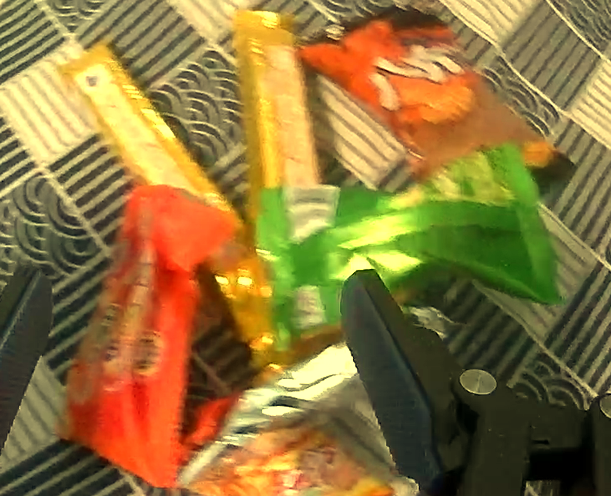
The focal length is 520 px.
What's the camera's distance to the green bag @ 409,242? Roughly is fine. approximately 206 mm
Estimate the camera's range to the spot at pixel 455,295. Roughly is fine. approximately 303 mm
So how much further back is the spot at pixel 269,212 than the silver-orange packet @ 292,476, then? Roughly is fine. approximately 43 mm
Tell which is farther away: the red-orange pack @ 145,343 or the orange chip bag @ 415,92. the orange chip bag
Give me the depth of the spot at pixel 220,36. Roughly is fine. approximately 335 mm
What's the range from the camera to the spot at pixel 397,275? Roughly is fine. approximately 207 mm
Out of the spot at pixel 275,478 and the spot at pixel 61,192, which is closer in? the spot at pixel 275,478
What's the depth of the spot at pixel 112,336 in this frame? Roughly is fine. approximately 221 mm
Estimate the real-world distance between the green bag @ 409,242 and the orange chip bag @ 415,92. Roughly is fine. approximately 98 mm
